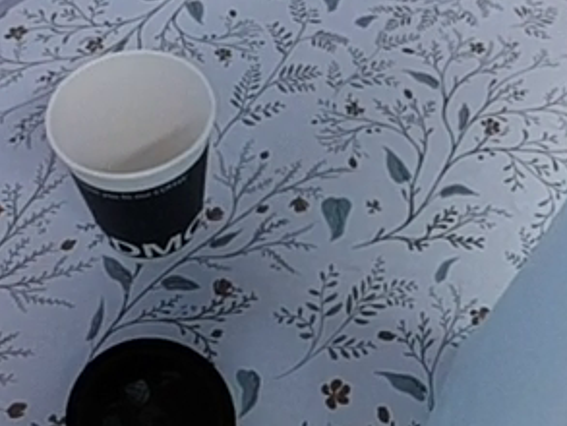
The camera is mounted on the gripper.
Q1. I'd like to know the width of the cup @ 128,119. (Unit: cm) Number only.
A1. 8.1

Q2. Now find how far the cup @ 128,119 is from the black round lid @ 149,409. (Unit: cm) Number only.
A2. 16.2

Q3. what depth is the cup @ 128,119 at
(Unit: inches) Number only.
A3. 14.0

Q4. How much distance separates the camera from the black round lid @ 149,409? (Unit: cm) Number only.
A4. 33.6

